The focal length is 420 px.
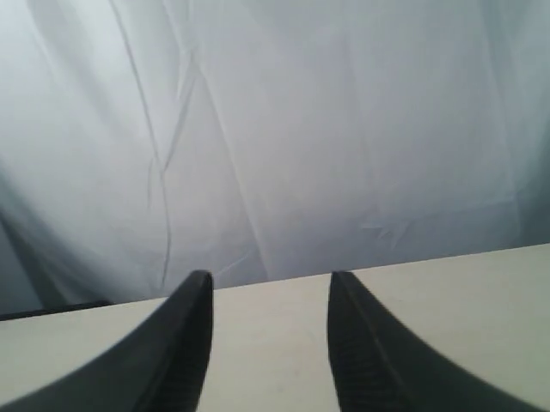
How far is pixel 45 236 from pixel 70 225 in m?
0.077

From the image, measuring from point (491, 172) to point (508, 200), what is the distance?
0.199 ft

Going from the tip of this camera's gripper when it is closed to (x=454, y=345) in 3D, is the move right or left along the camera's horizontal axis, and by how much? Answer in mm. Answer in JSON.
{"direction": "right", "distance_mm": 209}

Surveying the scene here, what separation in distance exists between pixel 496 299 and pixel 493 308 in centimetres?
2.0

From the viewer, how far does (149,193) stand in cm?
84.5

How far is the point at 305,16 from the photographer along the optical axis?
65.2 cm

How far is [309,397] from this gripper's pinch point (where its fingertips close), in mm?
408

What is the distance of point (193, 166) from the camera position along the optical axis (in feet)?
2.628

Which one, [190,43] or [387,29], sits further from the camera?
[190,43]

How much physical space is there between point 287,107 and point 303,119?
3.4cm

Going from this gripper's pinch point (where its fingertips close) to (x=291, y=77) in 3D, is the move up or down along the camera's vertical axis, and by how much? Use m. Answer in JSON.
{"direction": "up", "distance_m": 0.214}

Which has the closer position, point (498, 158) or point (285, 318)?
point (285, 318)

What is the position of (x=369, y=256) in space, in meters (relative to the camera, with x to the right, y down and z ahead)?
(0.184, 0.129, 0.807)

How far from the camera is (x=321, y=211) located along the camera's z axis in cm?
78.6

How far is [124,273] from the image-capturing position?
3.088ft

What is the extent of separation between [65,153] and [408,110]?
65.0 centimetres

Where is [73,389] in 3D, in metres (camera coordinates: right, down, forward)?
(-0.029, 0.030, 0.063)

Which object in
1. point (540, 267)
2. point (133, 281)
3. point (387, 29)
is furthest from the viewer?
point (133, 281)

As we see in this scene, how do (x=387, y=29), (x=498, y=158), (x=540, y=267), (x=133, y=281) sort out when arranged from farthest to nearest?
(x=133, y=281) → (x=498, y=158) → (x=387, y=29) → (x=540, y=267)

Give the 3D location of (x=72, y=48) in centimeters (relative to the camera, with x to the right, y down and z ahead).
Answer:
(-34.8, -24.3, 74.1)

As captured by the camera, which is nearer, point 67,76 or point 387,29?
point 387,29

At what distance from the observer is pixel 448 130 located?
26.97 inches

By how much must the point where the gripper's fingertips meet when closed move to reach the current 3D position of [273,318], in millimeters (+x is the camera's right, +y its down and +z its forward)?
(1, 159, 503)

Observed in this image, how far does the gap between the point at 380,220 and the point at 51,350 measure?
1.949ft

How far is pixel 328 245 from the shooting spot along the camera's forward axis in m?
0.813

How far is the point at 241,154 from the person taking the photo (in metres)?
0.771

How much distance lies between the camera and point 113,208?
0.877 meters
